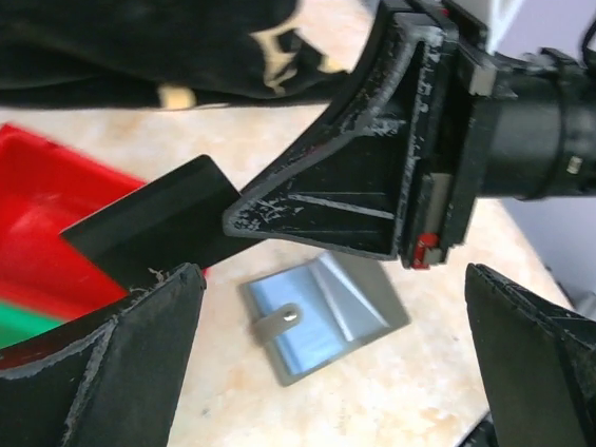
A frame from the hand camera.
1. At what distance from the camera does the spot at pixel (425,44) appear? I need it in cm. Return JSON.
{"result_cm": 14.5}
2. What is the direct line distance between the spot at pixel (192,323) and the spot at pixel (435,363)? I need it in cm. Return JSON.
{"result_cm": 43.6}
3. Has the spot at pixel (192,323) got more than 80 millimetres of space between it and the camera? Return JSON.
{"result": true}
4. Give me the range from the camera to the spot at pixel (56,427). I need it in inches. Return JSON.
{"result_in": 2.9}
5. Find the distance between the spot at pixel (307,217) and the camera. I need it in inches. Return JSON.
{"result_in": 8.1}
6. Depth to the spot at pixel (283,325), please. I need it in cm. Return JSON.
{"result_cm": 41.3}
